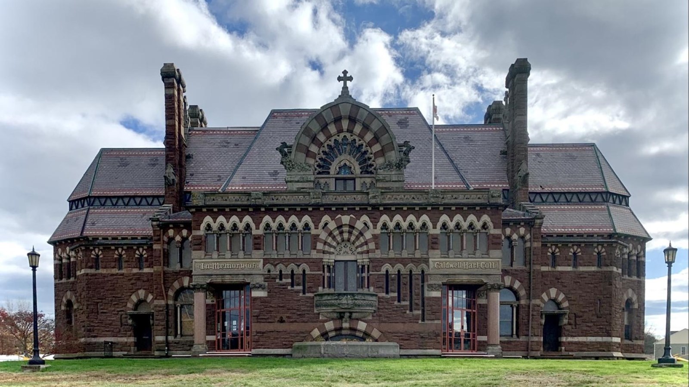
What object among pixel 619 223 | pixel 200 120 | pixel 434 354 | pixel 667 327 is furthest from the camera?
pixel 200 120

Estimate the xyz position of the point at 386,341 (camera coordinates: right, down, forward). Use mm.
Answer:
(2294, 8000, 36812)

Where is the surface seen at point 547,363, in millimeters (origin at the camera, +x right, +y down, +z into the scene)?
(8613, 7210, 28812)

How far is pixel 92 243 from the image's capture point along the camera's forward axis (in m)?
43.8

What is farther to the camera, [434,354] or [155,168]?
[155,168]

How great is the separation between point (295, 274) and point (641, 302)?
921 inches

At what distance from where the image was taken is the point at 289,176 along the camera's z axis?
127 feet

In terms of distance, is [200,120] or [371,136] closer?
[371,136]

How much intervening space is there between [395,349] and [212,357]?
9.29 metres

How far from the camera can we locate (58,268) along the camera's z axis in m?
46.4

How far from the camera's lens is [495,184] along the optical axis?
45.2m

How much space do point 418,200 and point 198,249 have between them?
12453 millimetres

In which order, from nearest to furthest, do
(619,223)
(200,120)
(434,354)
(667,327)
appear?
(667,327), (434,354), (619,223), (200,120)

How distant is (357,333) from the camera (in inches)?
1459

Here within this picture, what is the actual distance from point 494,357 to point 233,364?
14.4 meters

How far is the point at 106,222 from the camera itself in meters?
44.9

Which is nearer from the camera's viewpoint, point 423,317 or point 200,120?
point 423,317

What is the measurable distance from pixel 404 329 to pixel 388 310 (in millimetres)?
1308

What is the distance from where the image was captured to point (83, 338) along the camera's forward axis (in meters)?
43.4

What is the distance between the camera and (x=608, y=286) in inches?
1670

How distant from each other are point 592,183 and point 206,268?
26553mm

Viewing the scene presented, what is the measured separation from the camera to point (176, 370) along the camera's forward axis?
26516mm

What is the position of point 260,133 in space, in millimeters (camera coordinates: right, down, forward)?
(-5603, -3990, 45531)
